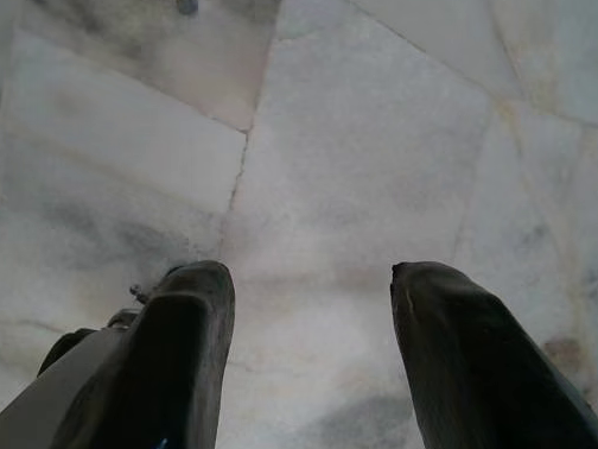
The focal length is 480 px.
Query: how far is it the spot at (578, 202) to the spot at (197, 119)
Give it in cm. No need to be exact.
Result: Approx. 56 centimeters.
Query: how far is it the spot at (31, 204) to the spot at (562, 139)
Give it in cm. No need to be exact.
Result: Approx. 74 centimeters.
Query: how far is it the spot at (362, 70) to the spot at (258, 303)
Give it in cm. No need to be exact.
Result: Approx. 35 centimeters.
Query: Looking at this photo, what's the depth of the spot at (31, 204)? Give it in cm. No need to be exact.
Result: Approx. 61 centimeters.
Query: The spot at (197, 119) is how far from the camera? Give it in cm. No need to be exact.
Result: Approx. 64 centimeters.
